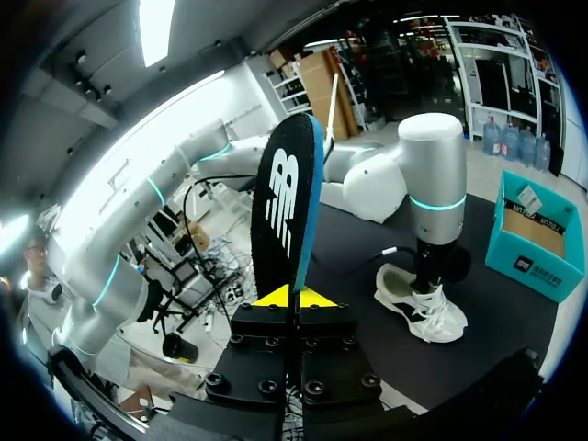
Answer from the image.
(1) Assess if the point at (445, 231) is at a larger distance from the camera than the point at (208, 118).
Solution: no
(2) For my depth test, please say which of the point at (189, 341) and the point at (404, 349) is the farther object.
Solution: point at (189, 341)
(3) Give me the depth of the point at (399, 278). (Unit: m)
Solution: 0.42
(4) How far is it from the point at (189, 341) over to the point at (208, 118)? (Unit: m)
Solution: 4.52
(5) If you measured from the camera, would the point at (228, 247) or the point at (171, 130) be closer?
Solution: point at (228, 247)
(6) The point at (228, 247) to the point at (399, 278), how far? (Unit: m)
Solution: 2.28
